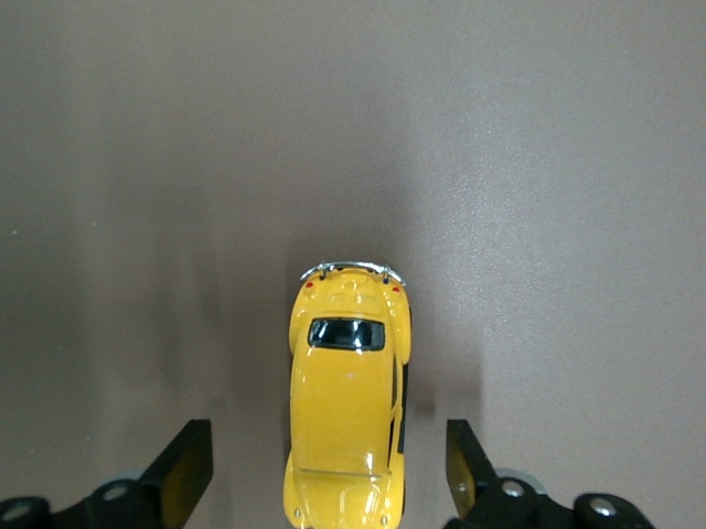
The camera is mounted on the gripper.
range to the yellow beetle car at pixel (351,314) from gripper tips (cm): 5
